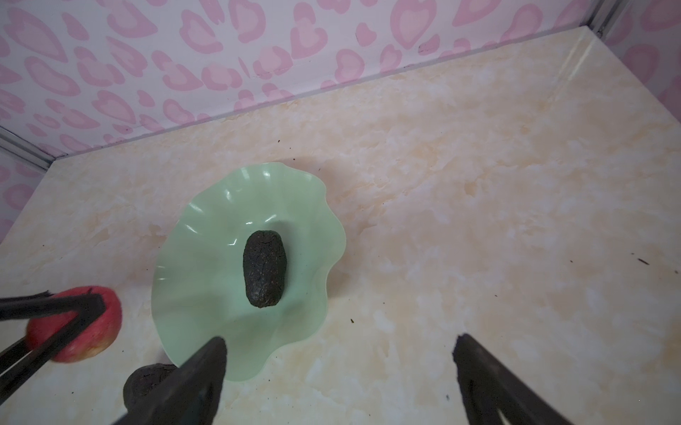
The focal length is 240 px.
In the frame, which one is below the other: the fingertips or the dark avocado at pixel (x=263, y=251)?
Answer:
the fingertips
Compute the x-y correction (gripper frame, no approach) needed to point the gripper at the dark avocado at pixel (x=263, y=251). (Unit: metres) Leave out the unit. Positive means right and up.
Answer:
(-0.083, -0.073)
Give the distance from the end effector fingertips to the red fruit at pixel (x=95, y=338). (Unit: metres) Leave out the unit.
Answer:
0.214
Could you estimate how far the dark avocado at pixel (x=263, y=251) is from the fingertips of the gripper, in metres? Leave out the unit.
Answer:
0.198
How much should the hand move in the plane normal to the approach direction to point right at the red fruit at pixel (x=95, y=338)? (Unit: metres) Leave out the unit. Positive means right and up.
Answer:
(-0.188, -0.078)
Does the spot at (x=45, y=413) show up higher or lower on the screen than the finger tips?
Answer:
lower
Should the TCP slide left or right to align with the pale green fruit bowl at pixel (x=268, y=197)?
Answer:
left
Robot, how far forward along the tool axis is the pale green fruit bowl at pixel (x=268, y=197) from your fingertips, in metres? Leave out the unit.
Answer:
0.238
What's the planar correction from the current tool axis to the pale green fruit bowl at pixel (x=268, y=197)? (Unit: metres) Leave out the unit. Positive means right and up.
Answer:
(-0.092, -0.041)
